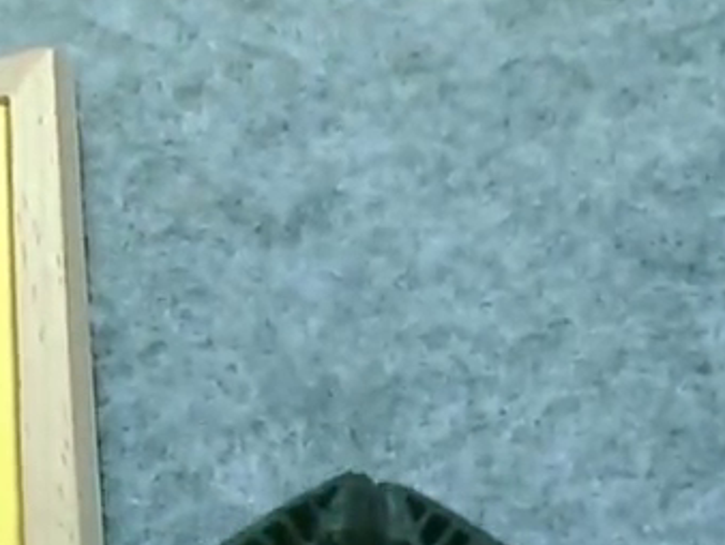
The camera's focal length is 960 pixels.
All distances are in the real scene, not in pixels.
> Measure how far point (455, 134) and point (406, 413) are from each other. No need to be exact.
About 5 cm apart.
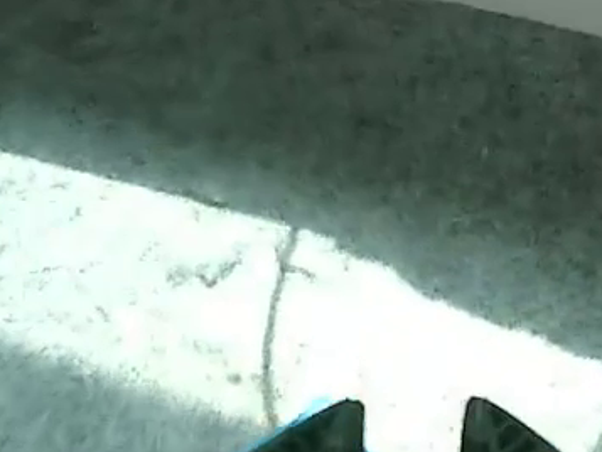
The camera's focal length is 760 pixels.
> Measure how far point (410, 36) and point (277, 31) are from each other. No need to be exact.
About 5 cm apart.
